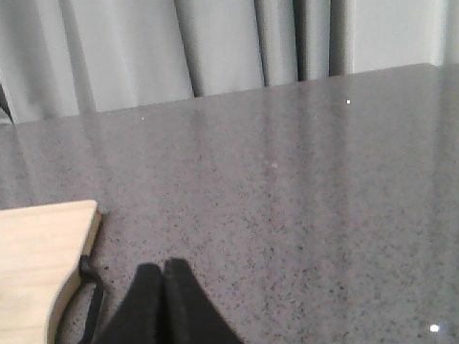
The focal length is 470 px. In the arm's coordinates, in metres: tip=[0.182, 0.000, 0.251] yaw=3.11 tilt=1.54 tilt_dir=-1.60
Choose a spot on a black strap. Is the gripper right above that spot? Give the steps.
Black strap: at (90, 273)
Where the gripper would land: below the image
Offset right in the image ≈ -0.078 m
Offset up in the image ≈ 0.191 m
Image right, in the arm's axes = (cos(yaw), sin(yaw)) = (cos(3.11), sin(3.11)) = (-1.000, 0.032)
Image up, in the arm's axes = (-sin(yaw), cos(yaw)) = (-0.032, -1.000)
Move = offset right · image right + offset up · image up = -0.078 · (-1.000, 0.032) + 0.191 · (-0.032, -1.000) = (0.072, -0.193) m
Target = tip + move = (0.182, 0.000) + (0.072, -0.193) = (0.254, -0.193) m
Length of the move = √(0.072² + (-0.193)²) = 0.206 m
Lined up (within 0.02 m)? 0.206 ≥ 0.02, so no
